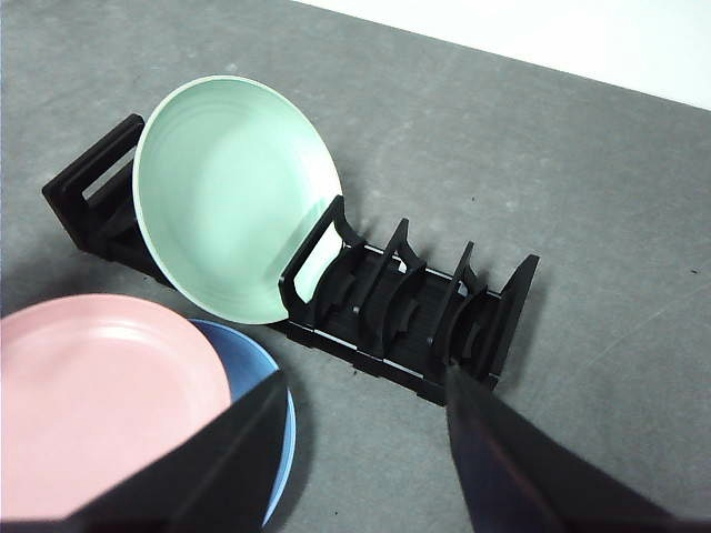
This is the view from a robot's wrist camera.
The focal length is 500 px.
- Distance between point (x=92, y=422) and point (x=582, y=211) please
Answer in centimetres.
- 48.4 cm
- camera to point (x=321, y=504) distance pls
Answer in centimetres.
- 35.5 cm
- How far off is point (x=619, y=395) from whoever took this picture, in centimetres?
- 41.0 cm
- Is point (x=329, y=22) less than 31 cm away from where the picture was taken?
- no
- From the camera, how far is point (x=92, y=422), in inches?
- 12.8 in
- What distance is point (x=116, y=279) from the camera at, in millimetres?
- 465 mm
